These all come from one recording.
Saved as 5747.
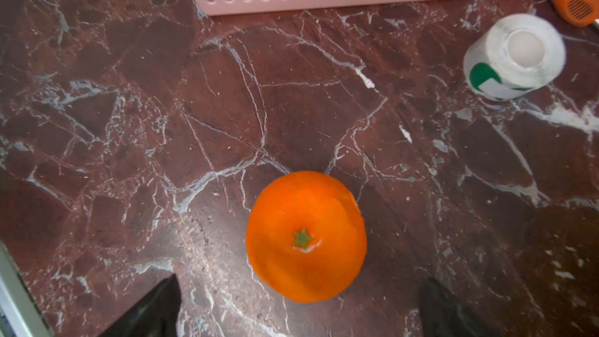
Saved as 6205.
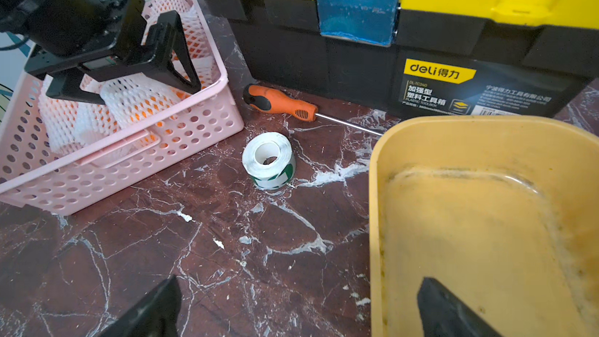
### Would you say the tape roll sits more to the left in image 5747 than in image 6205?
No.

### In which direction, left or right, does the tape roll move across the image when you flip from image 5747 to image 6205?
Left.

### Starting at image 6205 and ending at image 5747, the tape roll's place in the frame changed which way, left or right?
Right.

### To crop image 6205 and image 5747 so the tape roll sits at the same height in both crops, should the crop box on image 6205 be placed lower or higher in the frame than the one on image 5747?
Lower.

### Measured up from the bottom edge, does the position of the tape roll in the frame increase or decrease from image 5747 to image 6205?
Decrease.

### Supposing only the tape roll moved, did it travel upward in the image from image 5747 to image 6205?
No.

